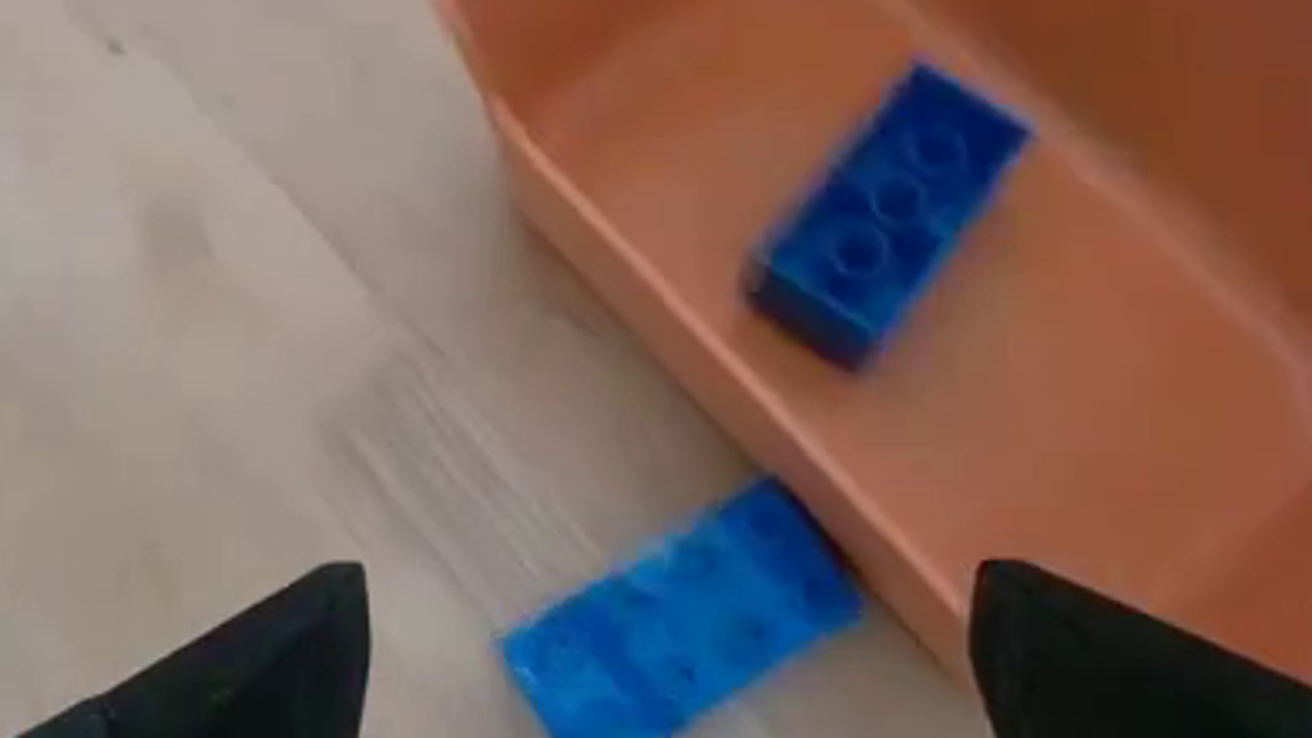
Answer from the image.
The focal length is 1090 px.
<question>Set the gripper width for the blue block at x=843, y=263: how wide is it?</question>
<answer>2.8 cm</answer>
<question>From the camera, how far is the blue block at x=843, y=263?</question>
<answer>22.6 cm</answer>
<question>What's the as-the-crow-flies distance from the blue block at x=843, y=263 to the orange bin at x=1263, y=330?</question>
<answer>9.8 cm</answer>
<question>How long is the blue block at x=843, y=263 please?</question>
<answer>6.5 cm</answer>
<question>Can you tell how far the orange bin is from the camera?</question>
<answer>23.9 cm</answer>
